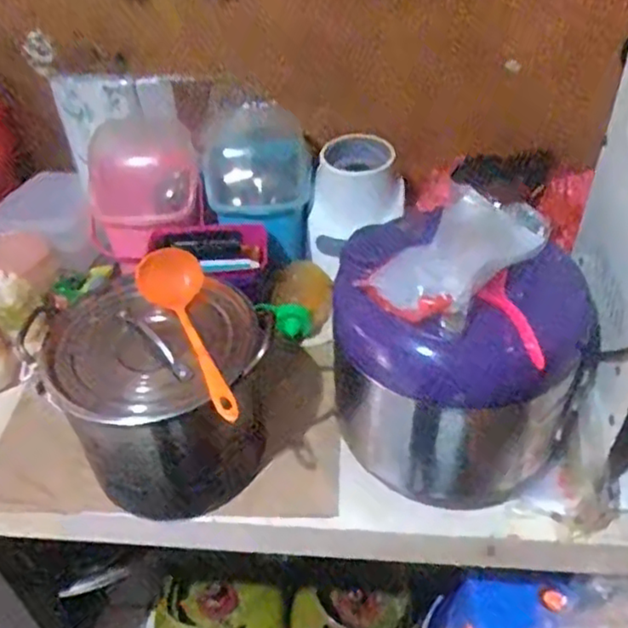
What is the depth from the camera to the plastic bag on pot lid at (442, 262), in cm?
67.1
